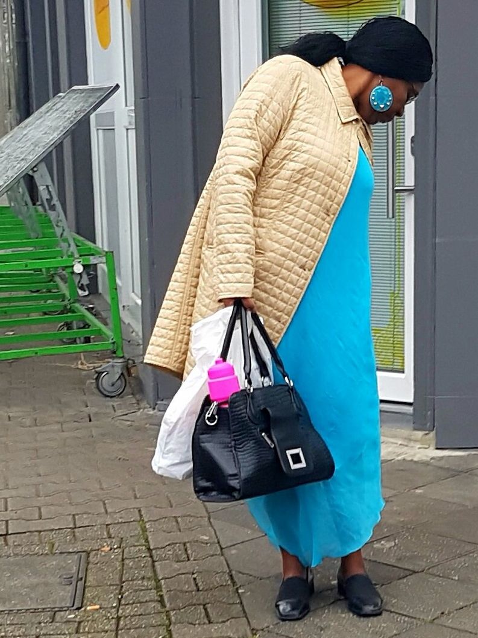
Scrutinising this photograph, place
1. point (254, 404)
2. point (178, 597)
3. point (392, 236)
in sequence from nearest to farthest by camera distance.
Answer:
point (254, 404) < point (178, 597) < point (392, 236)

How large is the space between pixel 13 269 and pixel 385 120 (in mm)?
3319

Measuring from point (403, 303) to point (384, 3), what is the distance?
1489 mm

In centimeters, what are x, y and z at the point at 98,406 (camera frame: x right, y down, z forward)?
(-79, 49, 618)

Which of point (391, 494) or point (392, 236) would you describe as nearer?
point (391, 494)

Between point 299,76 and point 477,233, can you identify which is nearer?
point 299,76

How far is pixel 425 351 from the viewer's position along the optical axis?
5234 millimetres

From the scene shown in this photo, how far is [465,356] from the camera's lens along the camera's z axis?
5074 millimetres

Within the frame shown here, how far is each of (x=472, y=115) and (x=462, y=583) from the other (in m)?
2.19

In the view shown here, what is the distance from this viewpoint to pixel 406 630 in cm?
339

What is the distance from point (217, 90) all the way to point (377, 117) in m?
2.48

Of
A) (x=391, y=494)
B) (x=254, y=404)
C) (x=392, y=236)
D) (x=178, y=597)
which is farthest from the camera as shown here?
(x=392, y=236)

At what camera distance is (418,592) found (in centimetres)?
365

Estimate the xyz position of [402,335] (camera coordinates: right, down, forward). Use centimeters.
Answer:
(84, 8, 558)

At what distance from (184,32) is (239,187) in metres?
2.74

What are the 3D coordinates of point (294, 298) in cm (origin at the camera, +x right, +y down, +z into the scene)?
(17, -6, 327)

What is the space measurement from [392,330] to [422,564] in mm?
1913

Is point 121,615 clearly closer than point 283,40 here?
Yes

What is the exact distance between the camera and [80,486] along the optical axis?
15.8 ft

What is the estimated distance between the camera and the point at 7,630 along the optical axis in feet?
11.5

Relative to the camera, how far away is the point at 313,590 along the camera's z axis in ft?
12.0

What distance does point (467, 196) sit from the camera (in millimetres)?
4965

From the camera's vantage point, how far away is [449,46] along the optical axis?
4.86 meters
